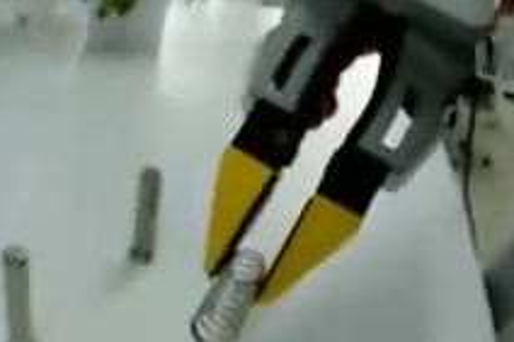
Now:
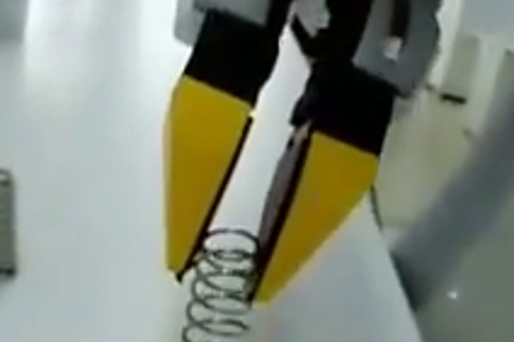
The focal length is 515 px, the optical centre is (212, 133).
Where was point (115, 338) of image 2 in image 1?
hidden
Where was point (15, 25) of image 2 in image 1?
[152, 40]
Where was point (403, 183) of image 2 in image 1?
out of view
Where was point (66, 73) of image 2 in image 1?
[199, 89]
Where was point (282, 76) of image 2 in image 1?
hidden
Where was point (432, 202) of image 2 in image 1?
out of view
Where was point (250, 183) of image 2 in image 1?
hidden
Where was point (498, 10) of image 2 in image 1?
out of view
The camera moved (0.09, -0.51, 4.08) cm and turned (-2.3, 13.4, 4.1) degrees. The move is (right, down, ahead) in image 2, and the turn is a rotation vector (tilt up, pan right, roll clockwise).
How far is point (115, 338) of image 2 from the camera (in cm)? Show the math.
Match in image 1: hidden, so can't triangulate
Depth by eye ≈ 21.9 cm
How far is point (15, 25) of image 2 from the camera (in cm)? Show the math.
Match in image 1: (152, 40)
Lens distortion: too large to triangulate
Depth by eye ≈ 76.1 cm
